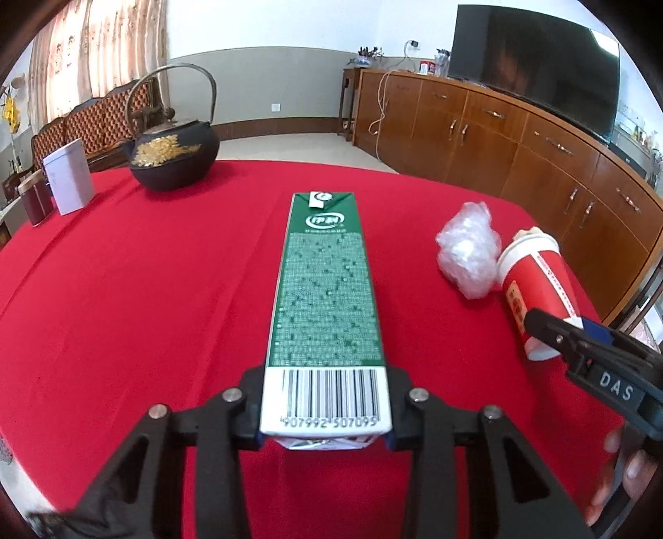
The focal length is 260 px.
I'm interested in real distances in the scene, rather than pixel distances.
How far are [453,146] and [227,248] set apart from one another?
4.595 ft

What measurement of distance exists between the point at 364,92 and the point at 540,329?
2223mm

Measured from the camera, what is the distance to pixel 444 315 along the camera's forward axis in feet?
0.59

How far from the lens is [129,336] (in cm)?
14.3

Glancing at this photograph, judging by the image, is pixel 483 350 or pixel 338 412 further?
pixel 483 350

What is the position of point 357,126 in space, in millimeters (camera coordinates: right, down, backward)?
(288, -1364, -1899)

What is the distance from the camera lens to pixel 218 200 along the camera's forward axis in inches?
11.21

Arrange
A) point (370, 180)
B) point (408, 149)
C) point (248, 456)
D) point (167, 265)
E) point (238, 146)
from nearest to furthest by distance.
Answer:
1. point (248, 456)
2. point (167, 265)
3. point (370, 180)
4. point (408, 149)
5. point (238, 146)

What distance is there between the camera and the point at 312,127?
2.28 metres

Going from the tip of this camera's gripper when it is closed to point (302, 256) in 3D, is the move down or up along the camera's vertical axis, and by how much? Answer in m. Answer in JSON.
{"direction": "up", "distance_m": 0.046}

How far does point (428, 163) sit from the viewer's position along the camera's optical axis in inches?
52.94

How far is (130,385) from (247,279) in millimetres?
121

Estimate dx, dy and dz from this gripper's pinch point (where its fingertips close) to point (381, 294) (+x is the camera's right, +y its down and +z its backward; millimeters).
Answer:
(44, -26, -62)

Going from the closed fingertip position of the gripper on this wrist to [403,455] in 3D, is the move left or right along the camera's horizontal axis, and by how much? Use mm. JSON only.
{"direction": "right", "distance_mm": 42}

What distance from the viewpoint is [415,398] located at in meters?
0.07

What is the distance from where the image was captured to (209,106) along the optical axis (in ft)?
5.76

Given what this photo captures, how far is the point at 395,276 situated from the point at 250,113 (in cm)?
251.7

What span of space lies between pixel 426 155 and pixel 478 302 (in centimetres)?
148.4

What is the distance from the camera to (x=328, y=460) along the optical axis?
107 mm

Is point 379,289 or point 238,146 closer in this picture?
point 379,289

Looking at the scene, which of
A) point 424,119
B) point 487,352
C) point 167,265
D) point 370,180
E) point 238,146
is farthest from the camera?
point 238,146

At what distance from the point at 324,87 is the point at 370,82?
69.9 centimetres

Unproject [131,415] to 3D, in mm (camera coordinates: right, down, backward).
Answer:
(-118, 81, -105)

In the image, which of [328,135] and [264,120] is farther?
[328,135]

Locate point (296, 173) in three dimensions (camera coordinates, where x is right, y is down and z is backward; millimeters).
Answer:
(-43, -166, -357)

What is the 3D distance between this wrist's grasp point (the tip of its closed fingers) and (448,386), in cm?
8.5

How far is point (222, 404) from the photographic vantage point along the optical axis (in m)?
0.07
